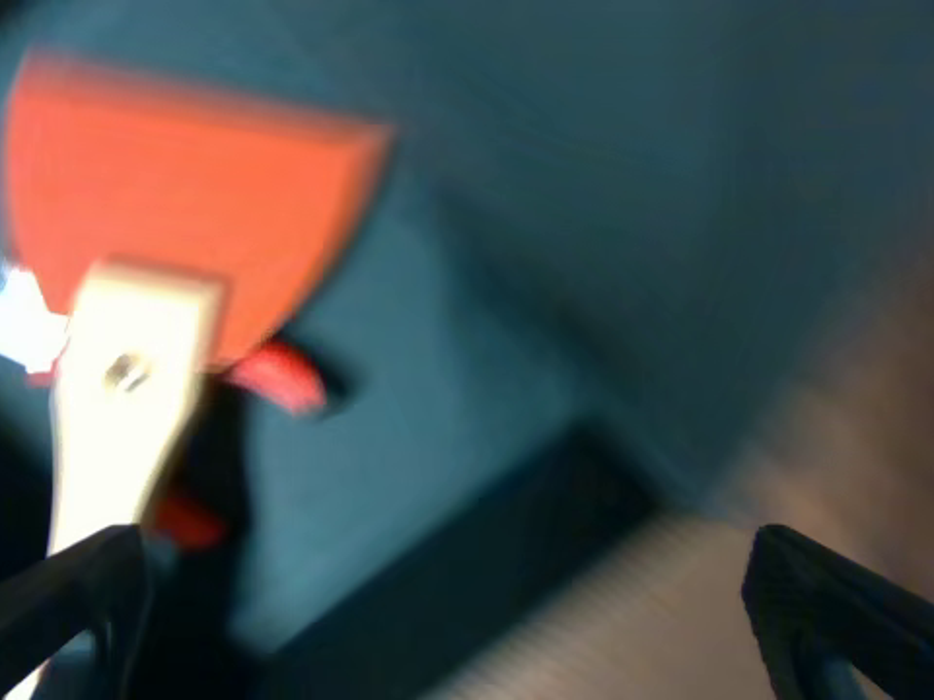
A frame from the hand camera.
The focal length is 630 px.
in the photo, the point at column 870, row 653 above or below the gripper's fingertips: below
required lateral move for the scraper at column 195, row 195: left
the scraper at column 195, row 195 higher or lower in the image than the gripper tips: higher
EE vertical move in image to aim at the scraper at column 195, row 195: up
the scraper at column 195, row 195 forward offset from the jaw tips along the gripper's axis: 4.0 inches
